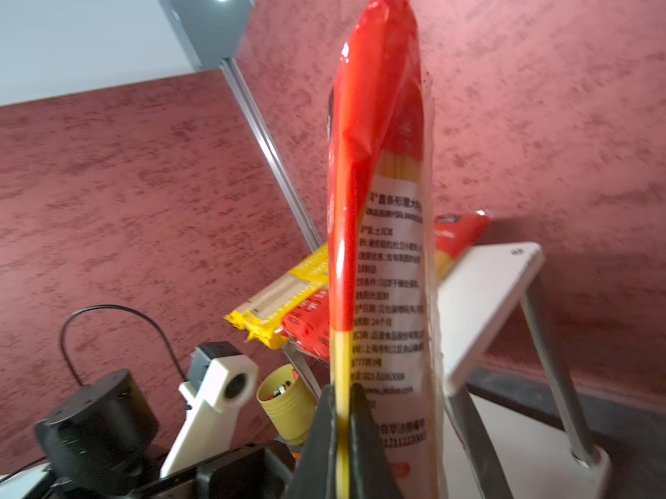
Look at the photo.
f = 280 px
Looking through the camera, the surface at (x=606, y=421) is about 17 inches away.
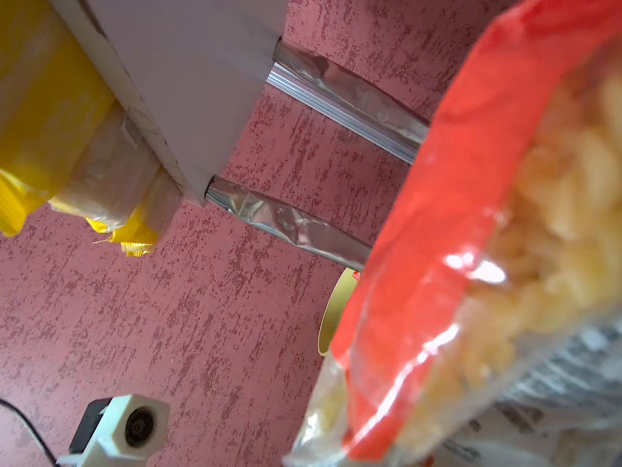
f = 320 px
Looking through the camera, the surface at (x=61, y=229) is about 20 inches away.
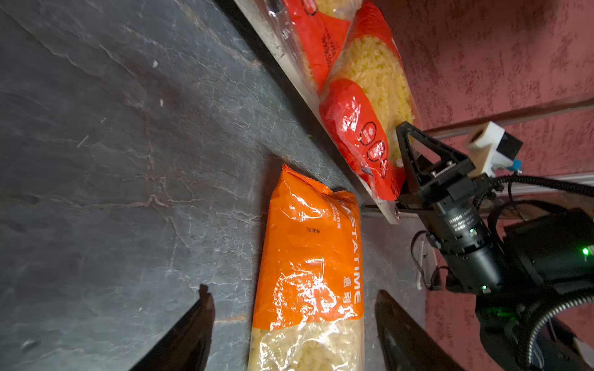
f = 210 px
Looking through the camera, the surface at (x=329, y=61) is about 7 inches away.
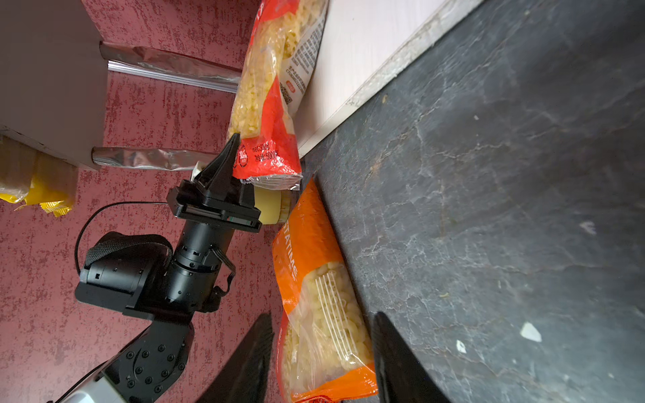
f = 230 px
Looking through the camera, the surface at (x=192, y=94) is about 25 inches away.
